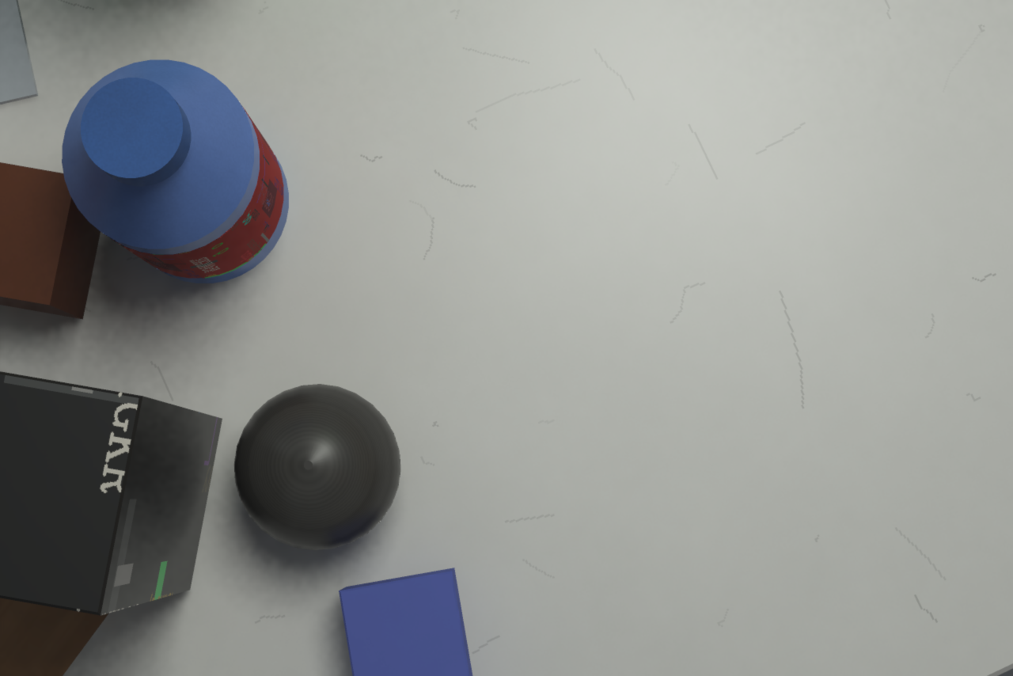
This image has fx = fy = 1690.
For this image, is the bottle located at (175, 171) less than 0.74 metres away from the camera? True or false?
True

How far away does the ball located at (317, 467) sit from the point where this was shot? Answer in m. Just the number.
0.550

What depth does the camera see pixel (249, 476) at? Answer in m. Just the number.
0.558

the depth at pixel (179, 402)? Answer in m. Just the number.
0.609

